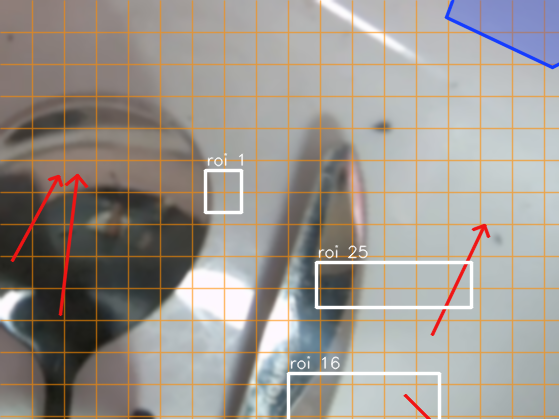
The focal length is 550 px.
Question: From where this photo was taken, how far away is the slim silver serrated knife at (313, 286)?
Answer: It's 99 millimetres away.

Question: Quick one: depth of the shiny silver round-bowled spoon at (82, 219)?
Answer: Close to 76 millimetres.

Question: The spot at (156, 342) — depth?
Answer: It's 93 millimetres away.

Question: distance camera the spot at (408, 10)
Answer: Its depth is about 82 millimetres.

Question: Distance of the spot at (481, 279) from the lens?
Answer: The depth is 112 millimetres.

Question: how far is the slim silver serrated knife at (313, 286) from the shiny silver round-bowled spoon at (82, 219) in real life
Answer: Roughly 40 millimetres in a straight line.

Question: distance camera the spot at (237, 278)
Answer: Roughly 93 millimetres.

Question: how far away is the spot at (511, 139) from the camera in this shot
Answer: Its depth is about 100 millimetres.

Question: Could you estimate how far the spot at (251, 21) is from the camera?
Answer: Roughly 74 millimetres.

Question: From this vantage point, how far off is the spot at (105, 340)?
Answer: Looks like 86 millimetres.

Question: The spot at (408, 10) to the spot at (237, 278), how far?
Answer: Approximately 44 millimetres.

